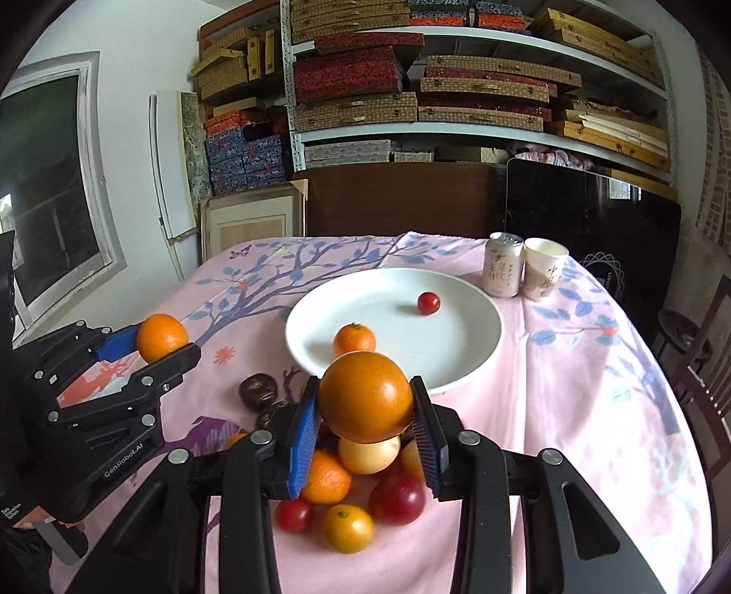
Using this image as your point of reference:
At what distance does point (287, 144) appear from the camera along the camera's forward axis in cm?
122.8

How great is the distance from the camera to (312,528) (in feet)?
0.506

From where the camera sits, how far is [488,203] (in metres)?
1.043

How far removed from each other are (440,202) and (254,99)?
1.170m

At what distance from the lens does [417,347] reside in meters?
0.322

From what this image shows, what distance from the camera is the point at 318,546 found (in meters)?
0.142

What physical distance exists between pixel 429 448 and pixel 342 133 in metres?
1.273

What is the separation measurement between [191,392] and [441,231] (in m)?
1.083

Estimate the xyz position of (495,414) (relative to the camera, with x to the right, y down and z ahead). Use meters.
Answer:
(0.123, 0.109, 0.232)

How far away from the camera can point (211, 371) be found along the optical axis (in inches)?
12.21

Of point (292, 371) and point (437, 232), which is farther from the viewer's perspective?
point (437, 232)

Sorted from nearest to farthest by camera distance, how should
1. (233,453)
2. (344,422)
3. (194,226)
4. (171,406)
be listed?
(233,453) < (344,422) < (171,406) < (194,226)

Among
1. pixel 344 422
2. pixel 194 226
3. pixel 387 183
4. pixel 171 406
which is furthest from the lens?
pixel 194 226

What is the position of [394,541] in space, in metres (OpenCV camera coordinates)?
(0.021, 0.170, 0.144)

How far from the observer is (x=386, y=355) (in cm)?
31.5

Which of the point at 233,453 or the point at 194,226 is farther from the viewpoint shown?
the point at 194,226

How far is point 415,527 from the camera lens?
152mm

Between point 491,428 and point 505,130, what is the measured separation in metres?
1.157

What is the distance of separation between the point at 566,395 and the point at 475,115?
3.625 feet

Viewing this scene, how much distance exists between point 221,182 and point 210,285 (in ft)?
3.921

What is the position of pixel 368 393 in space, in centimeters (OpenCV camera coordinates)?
(0.1, 3.3, 9.5)

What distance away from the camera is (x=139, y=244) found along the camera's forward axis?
1.053 m

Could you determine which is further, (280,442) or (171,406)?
(171,406)
